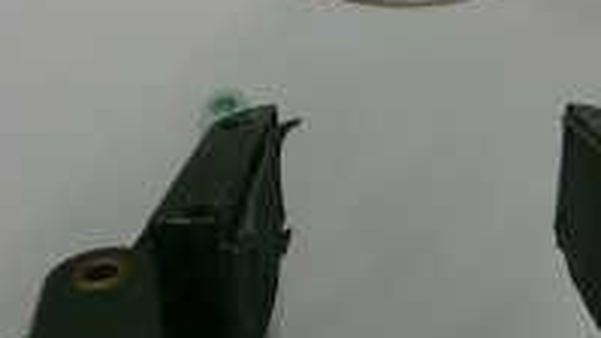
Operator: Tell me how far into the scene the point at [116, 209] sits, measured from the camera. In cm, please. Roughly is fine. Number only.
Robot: 20
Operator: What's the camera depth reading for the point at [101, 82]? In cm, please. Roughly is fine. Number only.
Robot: 23
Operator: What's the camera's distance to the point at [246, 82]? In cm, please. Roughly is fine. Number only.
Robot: 22
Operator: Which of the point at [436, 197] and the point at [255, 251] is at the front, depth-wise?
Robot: point at [255, 251]
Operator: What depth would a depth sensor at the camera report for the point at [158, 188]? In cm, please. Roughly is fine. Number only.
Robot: 20
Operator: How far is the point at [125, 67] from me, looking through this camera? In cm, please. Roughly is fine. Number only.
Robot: 23
